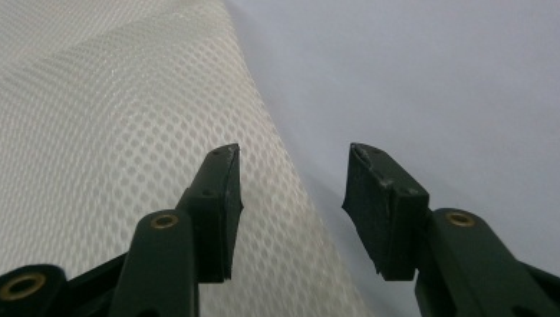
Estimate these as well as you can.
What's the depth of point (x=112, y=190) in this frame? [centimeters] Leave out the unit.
12.5
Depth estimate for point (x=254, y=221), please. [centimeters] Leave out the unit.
10.6
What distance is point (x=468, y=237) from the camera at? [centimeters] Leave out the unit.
6.3
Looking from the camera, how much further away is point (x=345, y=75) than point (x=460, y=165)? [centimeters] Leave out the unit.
3.2
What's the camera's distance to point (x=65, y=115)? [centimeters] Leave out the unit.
16.2
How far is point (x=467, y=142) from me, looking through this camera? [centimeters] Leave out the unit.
13.3
